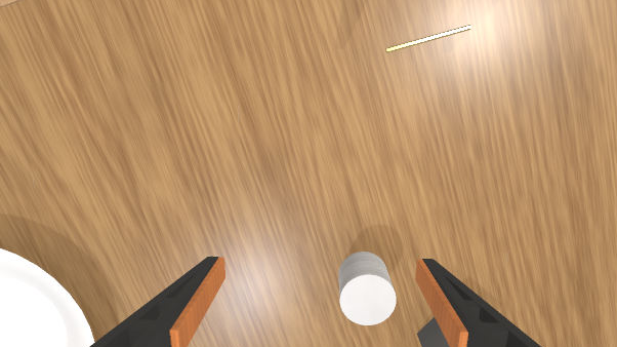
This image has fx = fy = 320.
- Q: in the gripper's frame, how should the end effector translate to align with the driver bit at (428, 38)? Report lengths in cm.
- Right: 7.1 centimeters; up: 9.3 centimeters.
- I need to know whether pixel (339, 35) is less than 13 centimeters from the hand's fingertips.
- No.
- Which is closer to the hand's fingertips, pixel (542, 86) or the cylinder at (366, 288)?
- The cylinder at (366, 288).
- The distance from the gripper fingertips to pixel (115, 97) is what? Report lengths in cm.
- ~21.0 centimeters.
